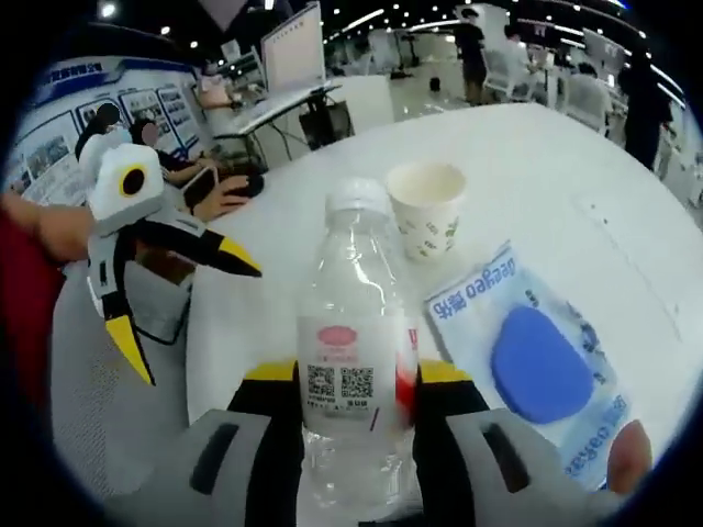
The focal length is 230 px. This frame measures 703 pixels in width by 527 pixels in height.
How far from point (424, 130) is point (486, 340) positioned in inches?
18.84

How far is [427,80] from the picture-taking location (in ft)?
12.082

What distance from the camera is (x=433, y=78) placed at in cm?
347.3

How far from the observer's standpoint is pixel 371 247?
0.101 metres

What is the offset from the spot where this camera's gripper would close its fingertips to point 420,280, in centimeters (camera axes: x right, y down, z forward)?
(4.9, -3.4, 9.0)

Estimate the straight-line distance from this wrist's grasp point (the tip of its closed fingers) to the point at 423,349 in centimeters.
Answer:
6.5

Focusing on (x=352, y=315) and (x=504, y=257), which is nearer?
(x=352, y=315)

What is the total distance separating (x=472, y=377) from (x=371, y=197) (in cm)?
14.3

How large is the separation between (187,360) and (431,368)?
0.934ft

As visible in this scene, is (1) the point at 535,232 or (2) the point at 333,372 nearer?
(2) the point at 333,372

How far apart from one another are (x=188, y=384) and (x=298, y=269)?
0.666 feet

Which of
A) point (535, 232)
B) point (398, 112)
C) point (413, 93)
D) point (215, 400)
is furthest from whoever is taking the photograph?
point (413, 93)

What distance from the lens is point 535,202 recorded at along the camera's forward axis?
24.4 cm

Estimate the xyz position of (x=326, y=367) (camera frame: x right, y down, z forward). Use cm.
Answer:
(-1.1, 4.0, 7.8)

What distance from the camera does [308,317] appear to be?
8.8 centimetres

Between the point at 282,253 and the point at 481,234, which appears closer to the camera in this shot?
the point at 481,234

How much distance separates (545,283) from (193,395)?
1.253 feet

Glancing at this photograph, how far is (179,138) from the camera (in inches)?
86.62

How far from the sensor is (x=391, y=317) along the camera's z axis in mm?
84

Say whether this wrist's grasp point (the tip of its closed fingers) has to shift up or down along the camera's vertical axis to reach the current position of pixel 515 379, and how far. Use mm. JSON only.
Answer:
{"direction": "down", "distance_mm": 32}

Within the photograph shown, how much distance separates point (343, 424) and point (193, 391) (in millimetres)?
230

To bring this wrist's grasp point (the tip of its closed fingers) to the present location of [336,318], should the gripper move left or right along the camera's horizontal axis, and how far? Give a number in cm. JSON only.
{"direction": "left", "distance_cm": 1.9}

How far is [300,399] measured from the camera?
0.272 feet

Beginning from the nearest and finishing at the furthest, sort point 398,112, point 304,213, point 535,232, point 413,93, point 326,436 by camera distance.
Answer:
point 326,436 < point 535,232 < point 304,213 < point 398,112 < point 413,93

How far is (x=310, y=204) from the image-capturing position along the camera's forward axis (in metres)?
0.353

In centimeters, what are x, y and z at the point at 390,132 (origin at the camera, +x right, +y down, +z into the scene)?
(7.9, -29.9, 49.1)

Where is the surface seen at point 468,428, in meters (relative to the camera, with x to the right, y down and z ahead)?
(0.033, 0.051, 0.049)
